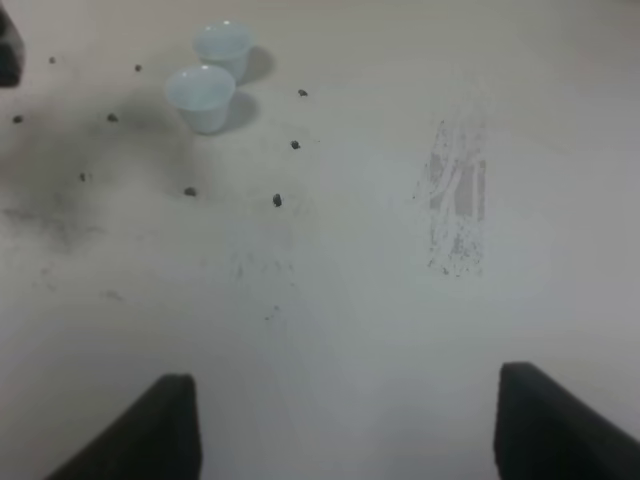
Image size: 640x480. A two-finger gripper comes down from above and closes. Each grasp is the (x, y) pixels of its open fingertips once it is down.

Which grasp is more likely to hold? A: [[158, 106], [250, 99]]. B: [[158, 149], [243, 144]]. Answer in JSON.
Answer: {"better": "A", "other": "slips"}

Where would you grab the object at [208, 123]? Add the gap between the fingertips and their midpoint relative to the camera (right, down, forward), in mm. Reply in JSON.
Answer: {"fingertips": [[159, 118], [249, 103]], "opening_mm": 86, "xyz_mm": [-110, -107, 482]}

